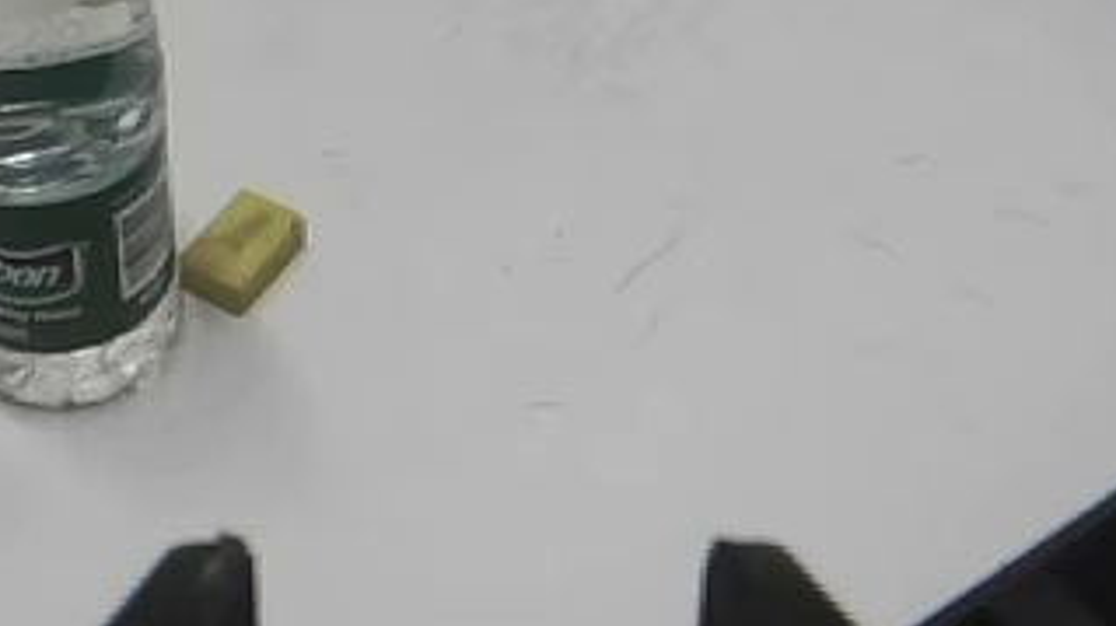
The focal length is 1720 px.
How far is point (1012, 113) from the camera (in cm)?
52.9
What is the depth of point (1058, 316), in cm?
47.3
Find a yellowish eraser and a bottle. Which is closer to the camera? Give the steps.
Yellowish eraser: pixel (260, 232), depth ≈ 45.8 cm
Bottle: pixel (26, 54), depth ≈ 35.4 cm
Comparison: 35.4 < 45.8
Answer: bottle
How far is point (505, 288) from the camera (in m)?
0.469
